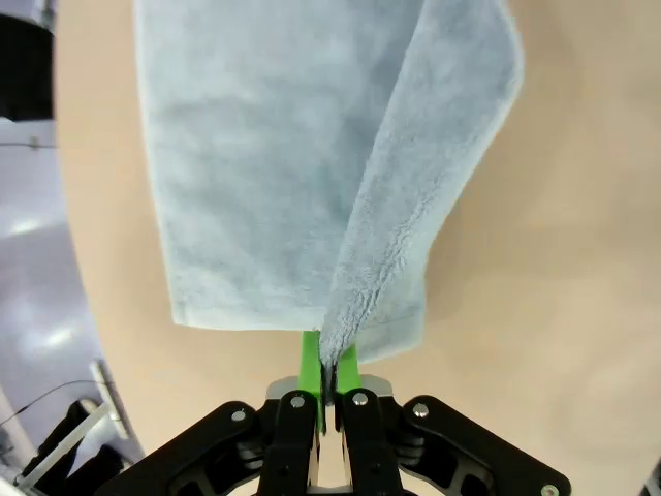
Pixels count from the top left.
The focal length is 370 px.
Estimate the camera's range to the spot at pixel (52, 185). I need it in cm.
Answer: 136.3
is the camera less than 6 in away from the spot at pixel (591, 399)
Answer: no
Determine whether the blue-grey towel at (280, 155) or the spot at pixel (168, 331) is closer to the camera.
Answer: blue-grey towel at (280, 155)
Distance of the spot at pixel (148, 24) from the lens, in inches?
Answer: 9.0
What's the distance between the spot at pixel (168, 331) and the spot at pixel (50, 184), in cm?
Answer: 160.8
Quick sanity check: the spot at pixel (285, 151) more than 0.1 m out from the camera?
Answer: yes
